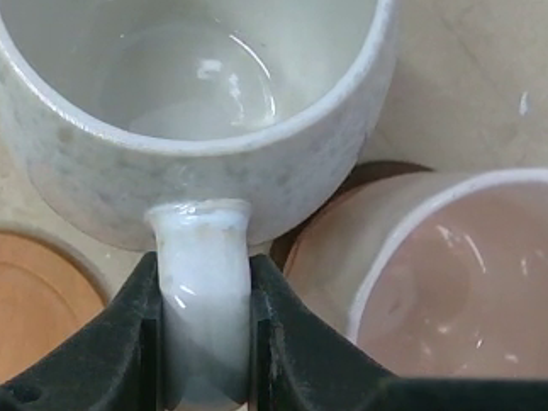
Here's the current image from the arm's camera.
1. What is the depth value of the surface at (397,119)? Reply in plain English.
Estimated at 249 mm.
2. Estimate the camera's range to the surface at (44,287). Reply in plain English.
It's about 222 mm away.
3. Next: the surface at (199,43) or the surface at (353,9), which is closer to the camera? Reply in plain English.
Going with the surface at (353,9).
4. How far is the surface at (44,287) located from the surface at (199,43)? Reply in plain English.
Best guess: 102 mm.
